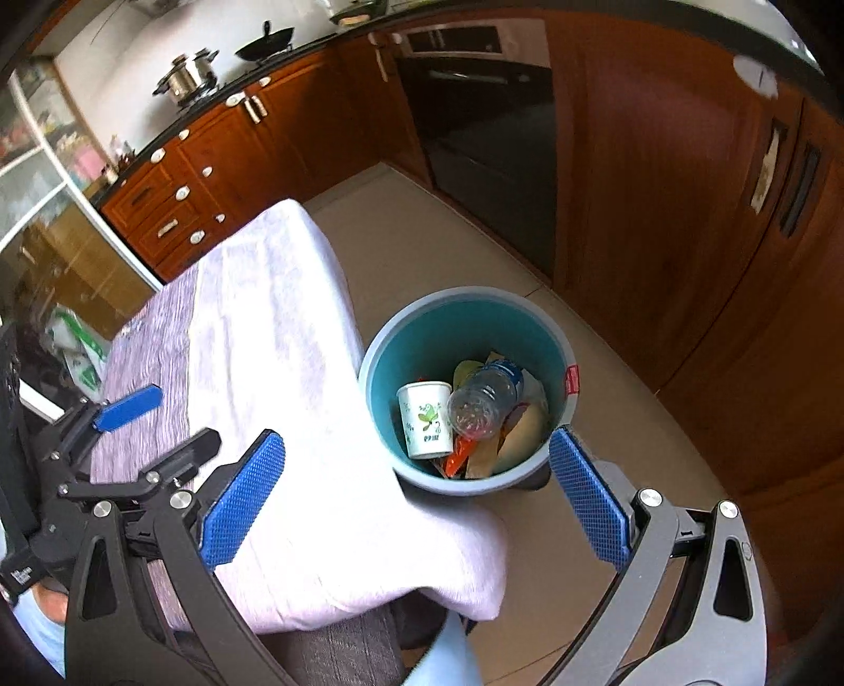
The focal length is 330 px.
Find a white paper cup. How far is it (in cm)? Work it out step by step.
Pixel: (423, 401)
Opposite edges: (423, 381), (426, 458)
Size in pixels = sqrt((426 - 423)**2 + (458 - 381)**2) = 77 px
Physical size ~ 8.9 cm
Depth = focal length * physical size / size in pixels = 330 * 8.9 / 77 = 38.1 cm
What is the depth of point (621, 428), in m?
0.599
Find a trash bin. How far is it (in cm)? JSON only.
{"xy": [455, 325], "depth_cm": 42.6}
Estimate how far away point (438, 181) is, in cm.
104.9
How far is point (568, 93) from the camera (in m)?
0.339
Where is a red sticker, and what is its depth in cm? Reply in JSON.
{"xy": [573, 374], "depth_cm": 29.4}
